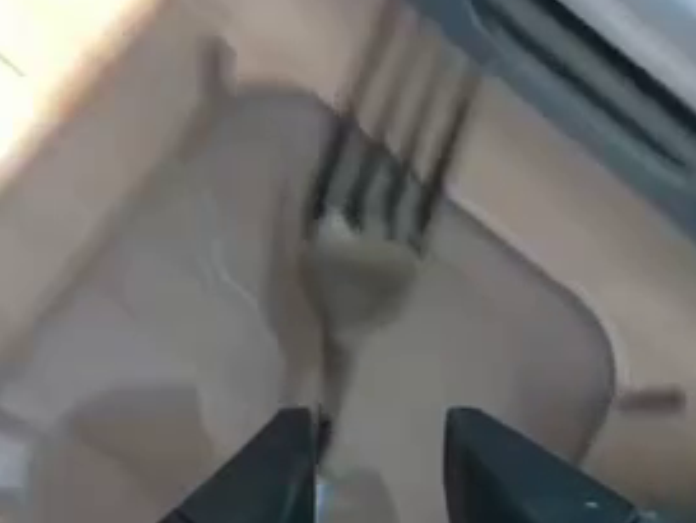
The distance from the camera to pixel x=506, y=353 is 197 millimeters.
The distance between the lens and the dark fork at x=370, y=190 is 195 millimeters.
The distance between the camera and pixel x=87, y=197 comes out to 180 millimeters.
Looking at pixel x=322, y=3 and pixel x=52, y=309, the camera sits closer to pixel x=52, y=309.
The image puts pixel x=620, y=440 at a depth of 198 millimeters.
The camera is separated from pixel x=656, y=491 by 196 millimeters.
The vector from pixel x=620, y=440 to the dark fork at x=370, y=190 has a length of 84 millimeters.
In the real scene, pixel x=87, y=197 and pixel x=52, y=309 are separated by 26 millimeters, point to point.
